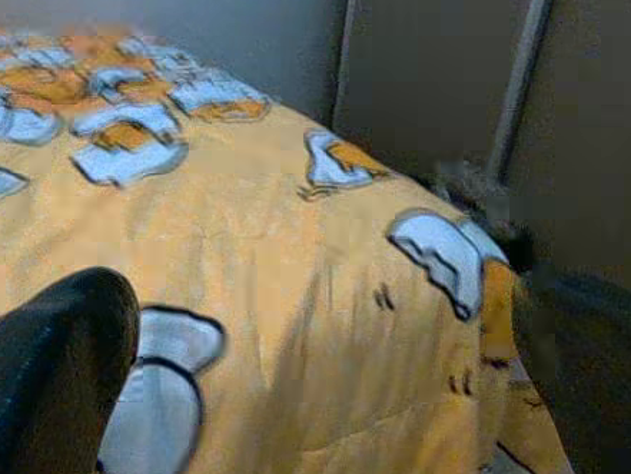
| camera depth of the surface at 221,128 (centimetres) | 78 |
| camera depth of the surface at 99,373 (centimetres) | 8 |
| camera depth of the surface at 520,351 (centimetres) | 11 |
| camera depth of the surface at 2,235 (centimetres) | 48 |
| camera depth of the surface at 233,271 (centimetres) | 50 |
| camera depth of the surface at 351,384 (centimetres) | 52 |
